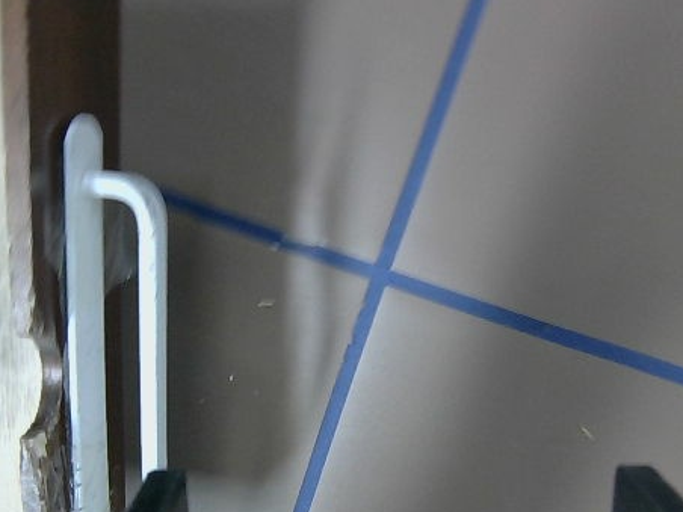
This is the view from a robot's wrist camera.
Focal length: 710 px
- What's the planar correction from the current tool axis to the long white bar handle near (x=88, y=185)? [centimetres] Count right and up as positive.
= -11.5, 6.2
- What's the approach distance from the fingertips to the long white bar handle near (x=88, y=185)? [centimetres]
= 12.7
